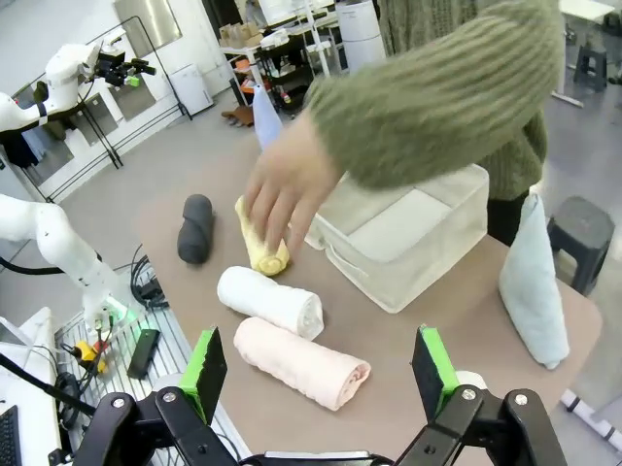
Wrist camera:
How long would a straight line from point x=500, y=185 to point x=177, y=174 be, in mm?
Somewhere around 2981 mm.

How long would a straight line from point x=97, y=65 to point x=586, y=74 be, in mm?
Somewhere around 4064 mm.

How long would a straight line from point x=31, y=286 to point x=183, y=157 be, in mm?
Somewhere around 2071 mm.

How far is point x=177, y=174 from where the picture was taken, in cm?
I'd say 309.7 cm.

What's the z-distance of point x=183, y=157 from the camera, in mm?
3308 mm from the camera.

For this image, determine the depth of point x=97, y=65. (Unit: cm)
77.8 cm, roughly.

